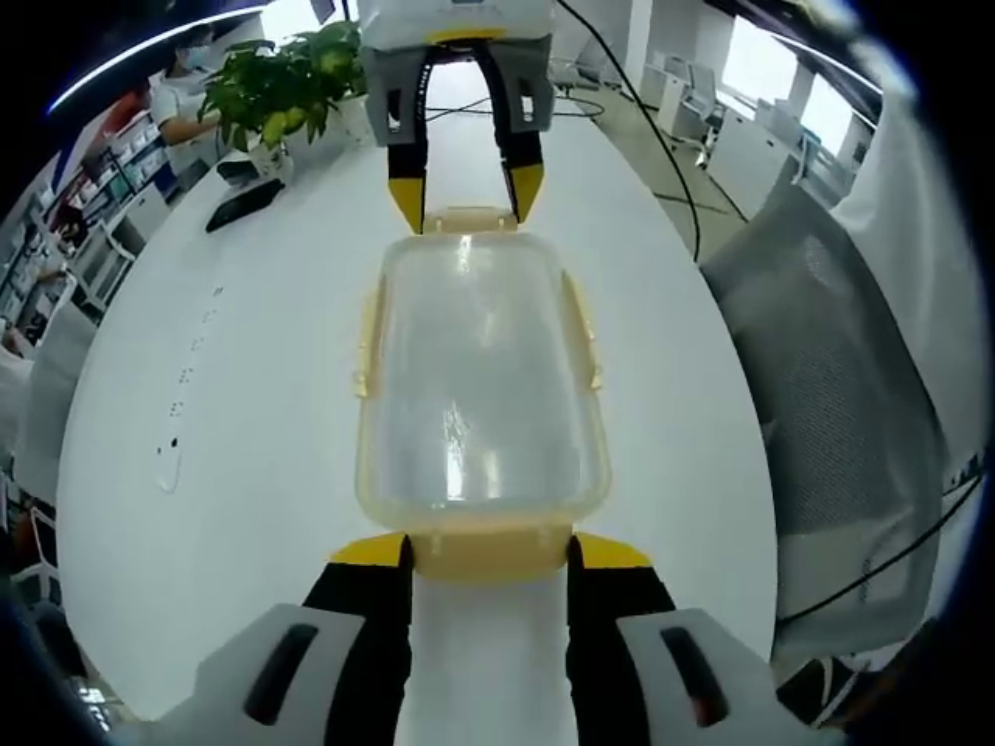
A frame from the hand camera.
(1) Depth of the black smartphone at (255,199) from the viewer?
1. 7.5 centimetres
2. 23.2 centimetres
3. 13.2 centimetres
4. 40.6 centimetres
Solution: 4
